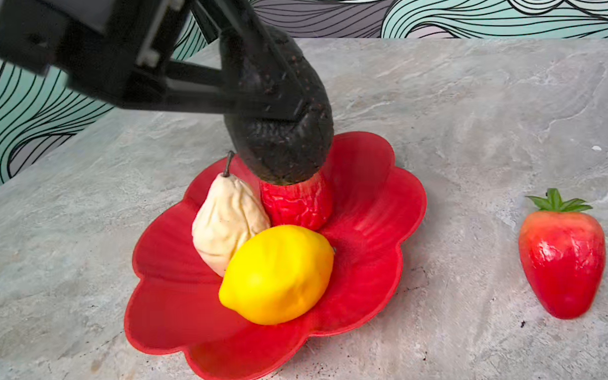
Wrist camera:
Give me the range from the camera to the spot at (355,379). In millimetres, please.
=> 232 mm
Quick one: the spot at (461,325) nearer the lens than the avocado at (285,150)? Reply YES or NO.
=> NO
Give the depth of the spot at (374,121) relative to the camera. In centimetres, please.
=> 46.1 cm
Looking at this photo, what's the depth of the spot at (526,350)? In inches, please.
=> 7.8 in
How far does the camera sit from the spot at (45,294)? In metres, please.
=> 0.425 m
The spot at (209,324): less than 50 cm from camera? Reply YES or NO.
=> YES
